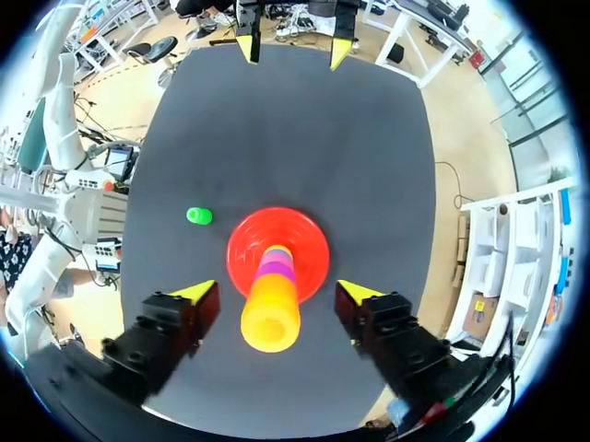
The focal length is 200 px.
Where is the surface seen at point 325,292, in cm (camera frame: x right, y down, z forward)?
(7.4, 13.6, 32.0)

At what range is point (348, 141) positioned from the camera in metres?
0.345

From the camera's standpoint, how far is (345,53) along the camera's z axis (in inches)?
5.34

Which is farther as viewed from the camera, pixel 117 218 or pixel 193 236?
pixel 117 218

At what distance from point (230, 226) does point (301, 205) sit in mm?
129

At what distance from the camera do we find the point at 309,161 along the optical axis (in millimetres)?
342

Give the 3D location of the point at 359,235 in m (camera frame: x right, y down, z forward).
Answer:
(0.135, 0.036, 0.328)

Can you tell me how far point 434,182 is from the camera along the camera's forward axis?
337 mm

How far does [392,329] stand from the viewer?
61 millimetres

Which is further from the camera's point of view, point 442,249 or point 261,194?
point 442,249

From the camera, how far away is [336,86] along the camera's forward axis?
359 mm

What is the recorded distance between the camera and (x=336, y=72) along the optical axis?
36.4 cm

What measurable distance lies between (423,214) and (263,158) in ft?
1.121

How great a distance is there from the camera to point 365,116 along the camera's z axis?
0.351 metres

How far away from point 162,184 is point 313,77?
405 millimetres

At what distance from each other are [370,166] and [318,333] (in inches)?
13.11

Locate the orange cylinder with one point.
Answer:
[270,317]
